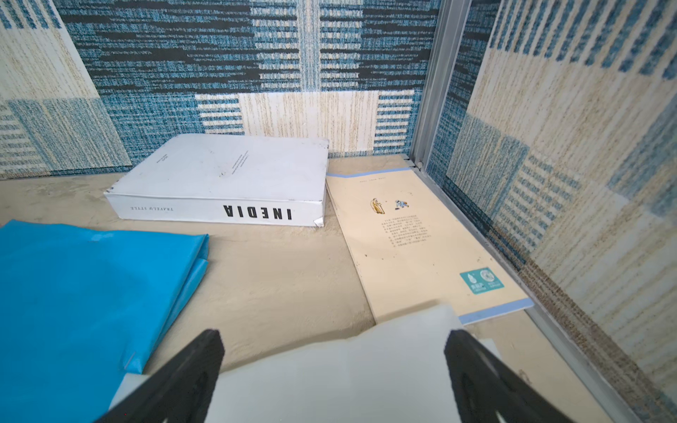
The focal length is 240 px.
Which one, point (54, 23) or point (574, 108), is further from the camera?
point (54, 23)

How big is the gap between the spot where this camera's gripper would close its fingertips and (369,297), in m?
0.15

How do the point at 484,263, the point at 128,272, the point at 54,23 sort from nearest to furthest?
1. the point at 128,272
2. the point at 484,263
3. the point at 54,23

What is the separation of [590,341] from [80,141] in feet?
2.53

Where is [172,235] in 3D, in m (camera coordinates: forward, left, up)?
(0.262, 0.179, -0.026)

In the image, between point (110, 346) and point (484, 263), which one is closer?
point (110, 346)

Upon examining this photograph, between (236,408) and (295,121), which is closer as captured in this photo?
(236,408)

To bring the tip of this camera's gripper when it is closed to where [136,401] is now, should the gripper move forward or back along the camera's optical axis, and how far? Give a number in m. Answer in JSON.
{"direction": "back", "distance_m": 0.034}

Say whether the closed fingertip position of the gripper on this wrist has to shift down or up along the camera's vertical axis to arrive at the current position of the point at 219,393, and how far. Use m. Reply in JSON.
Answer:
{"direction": "down", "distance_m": 0.075}

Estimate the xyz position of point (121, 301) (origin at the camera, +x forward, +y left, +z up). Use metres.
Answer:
(0.214, 0.192, -0.077)

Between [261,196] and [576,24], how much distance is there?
37.2cm

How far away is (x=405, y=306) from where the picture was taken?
235mm

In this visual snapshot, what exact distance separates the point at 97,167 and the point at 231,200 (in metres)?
0.36

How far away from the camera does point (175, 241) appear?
0.26 metres

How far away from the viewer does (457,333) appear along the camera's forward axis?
0.09m

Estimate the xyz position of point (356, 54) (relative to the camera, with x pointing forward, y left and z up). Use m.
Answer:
(0.412, -0.038, 0.251)

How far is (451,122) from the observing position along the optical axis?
1.407ft

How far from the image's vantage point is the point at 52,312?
0.20 meters

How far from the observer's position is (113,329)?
0.20 metres

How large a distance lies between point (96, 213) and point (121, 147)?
0.547 ft

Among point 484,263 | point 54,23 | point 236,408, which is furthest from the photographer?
point 54,23

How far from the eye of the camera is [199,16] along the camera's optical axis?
357 millimetres

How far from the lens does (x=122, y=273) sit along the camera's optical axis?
23.2cm

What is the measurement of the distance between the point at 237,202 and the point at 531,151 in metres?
0.37

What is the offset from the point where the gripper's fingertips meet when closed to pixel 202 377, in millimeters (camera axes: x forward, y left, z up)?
(-12, 47, -4)

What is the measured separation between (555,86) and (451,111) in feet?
0.58

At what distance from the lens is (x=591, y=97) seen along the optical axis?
0.742 feet
